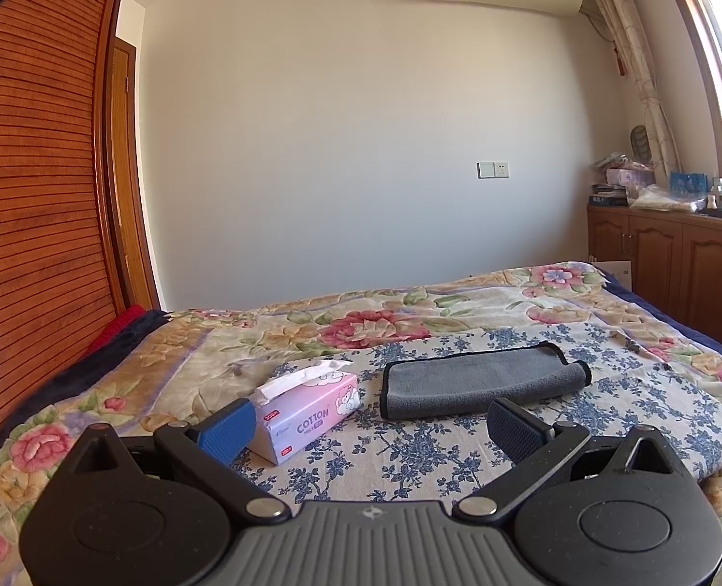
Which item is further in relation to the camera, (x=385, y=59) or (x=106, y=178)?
(x=385, y=59)

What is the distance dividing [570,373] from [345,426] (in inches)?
12.13

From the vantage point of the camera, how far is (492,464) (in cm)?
32.5

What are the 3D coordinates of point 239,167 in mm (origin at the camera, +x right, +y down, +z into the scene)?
(-629, -655, 1719)

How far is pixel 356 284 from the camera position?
186.0 centimetres

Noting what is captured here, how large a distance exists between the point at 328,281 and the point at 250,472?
4.998ft

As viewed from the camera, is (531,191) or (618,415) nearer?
(618,415)

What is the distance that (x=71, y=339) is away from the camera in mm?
658

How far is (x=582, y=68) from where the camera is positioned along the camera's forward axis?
1525 mm

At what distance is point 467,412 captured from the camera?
1.398ft

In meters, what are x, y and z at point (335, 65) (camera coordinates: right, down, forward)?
(-0.141, -1.178, 1.593)

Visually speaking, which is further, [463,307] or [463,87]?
[463,87]

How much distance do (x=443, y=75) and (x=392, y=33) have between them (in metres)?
0.361

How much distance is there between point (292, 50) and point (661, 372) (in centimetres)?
200.6

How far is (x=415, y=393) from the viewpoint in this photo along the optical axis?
48.2 cm

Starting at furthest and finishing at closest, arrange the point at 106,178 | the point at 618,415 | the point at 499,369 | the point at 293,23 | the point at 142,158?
the point at 142,158
the point at 293,23
the point at 106,178
the point at 499,369
the point at 618,415

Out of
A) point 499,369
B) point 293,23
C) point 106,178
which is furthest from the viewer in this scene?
point 293,23

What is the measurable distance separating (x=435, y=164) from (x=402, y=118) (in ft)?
0.955

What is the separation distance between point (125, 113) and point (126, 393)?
5.777 feet

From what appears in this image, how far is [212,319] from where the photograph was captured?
100.5 centimetres

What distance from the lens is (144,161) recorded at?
1.696 meters

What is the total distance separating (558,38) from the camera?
1489 millimetres

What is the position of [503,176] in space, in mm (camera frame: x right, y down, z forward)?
(737, -625, 1720)
